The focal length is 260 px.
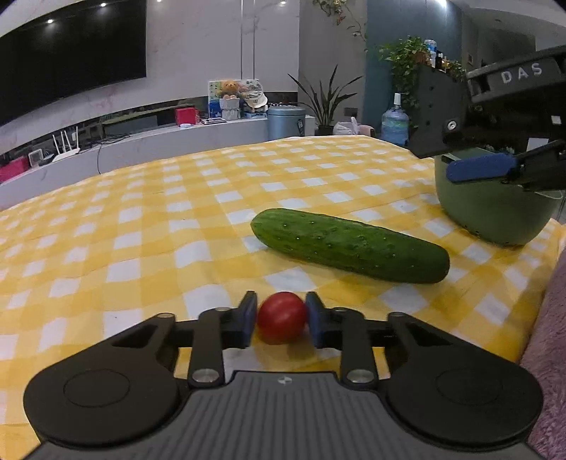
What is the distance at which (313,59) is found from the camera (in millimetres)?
1835

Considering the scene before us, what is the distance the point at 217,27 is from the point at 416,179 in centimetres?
181.8

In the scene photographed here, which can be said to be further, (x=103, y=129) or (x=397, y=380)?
(x=103, y=129)

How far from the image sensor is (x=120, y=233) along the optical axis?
0.237m

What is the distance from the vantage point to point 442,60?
2333 millimetres

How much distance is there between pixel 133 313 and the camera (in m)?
0.152

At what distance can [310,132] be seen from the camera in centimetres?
185.9

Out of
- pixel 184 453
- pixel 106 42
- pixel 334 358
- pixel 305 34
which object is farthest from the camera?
pixel 305 34

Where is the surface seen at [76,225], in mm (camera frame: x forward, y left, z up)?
(253, 258, 13)

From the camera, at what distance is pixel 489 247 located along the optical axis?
221 mm

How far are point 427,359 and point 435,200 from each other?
12.40 inches

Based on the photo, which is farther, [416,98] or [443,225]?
[416,98]

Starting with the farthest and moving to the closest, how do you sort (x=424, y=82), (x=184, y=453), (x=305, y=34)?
(x=424, y=82) → (x=305, y=34) → (x=184, y=453)

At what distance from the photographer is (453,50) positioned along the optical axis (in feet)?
7.936

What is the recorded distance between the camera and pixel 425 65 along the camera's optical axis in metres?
2.050

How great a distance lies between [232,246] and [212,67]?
1.823 meters

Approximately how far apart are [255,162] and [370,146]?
29.2 cm

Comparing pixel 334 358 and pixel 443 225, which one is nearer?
pixel 334 358

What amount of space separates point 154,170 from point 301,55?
1.940m

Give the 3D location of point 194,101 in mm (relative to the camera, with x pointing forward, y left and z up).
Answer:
(1604, 634, 940)

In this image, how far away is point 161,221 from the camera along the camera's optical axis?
258 millimetres

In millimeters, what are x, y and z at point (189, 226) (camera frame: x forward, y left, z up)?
(248, 93, 9)

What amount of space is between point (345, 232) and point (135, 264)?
170 mm
